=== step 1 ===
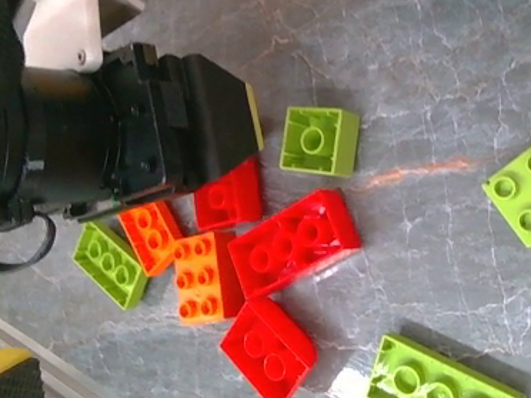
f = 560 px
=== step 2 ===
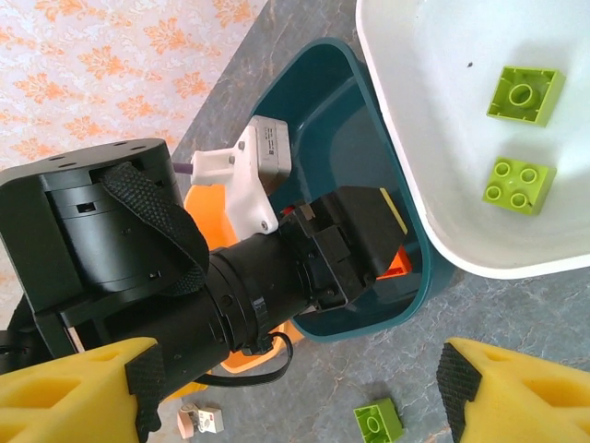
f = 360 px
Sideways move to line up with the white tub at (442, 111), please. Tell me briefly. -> About 112 mm right, I think.
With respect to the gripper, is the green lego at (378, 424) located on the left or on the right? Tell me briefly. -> My answer: right.
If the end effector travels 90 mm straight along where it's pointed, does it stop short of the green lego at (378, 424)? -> Yes
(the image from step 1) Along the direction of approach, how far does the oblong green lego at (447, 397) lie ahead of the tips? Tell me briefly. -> The oblong green lego at (447, 397) is 104 mm ahead.
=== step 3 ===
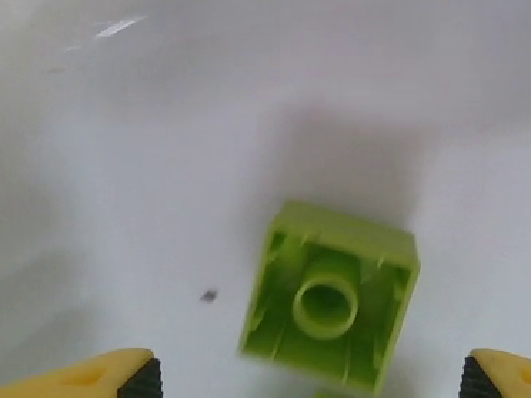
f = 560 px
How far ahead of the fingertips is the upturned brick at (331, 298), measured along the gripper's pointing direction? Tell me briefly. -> The upturned brick at (331, 298): 27 mm.
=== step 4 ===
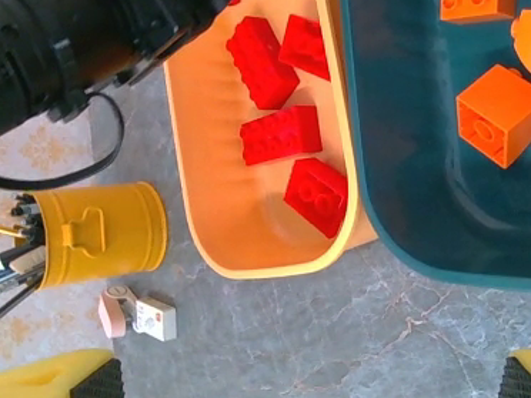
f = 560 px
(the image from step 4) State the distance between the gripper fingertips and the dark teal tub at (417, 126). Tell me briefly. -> The fingertips are 216 mm from the dark teal tub at (417, 126).
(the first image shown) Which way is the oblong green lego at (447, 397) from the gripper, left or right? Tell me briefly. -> Right, as far as I can tell.
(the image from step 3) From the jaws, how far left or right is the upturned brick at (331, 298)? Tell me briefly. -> About 5 mm right.
